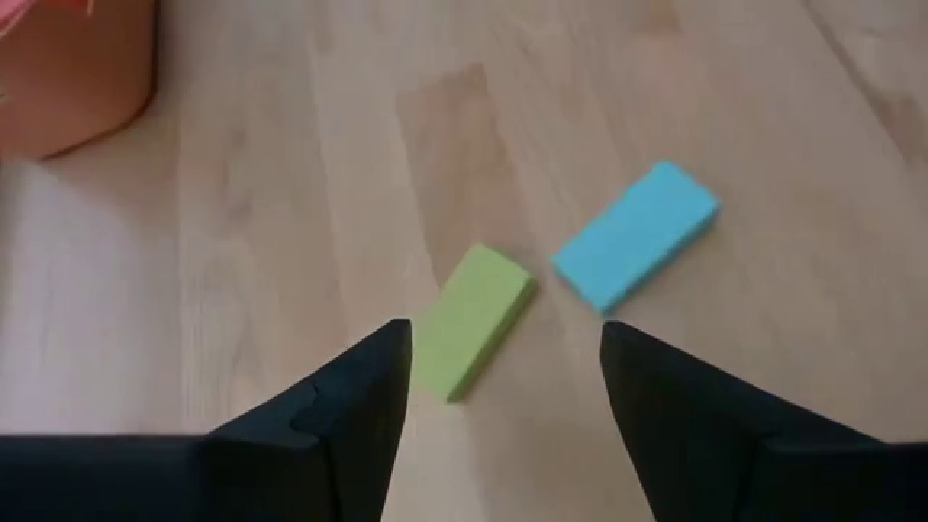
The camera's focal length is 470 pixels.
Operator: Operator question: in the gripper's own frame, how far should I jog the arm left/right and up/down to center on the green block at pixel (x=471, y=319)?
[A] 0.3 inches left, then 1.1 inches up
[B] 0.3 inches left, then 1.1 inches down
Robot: B
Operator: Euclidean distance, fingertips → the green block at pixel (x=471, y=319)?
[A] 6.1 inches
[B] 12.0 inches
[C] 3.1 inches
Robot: C
